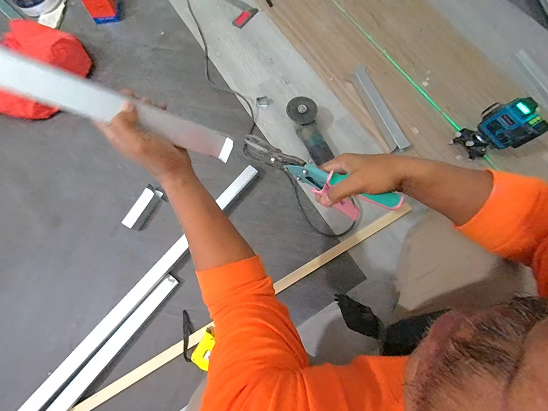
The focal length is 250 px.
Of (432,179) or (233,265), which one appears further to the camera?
(233,265)

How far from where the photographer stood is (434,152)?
832 mm

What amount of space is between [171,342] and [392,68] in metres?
1.151

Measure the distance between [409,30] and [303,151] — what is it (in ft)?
2.127

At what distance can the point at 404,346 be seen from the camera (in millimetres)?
407

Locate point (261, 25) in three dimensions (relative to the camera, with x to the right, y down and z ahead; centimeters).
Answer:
(-4.8, -71.0, 98.7)

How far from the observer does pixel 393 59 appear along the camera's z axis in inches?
36.88

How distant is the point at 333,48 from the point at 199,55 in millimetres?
502

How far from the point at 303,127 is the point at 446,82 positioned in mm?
575

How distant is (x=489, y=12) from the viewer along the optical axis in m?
0.960

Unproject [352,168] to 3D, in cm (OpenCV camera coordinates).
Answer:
(10.7, -5.1, 34.3)

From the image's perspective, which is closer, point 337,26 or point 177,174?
point 177,174

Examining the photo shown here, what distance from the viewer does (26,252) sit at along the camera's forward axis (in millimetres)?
701

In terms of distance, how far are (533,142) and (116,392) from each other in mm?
1502

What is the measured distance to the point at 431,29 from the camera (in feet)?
3.033

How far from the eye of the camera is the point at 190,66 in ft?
3.040

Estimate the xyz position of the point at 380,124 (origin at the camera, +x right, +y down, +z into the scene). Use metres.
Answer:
(0.357, -0.272, 0.837)

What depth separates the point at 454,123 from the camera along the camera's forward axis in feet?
2.792

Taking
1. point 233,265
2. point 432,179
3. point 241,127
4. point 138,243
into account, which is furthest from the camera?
point 241,127

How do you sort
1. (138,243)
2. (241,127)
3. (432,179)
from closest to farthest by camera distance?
1. (432,179)
2. (138,243)
3. (241,127)

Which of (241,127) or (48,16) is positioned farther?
(48,16)

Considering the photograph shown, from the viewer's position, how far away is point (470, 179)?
0.328 meters

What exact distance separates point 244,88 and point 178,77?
250 mm
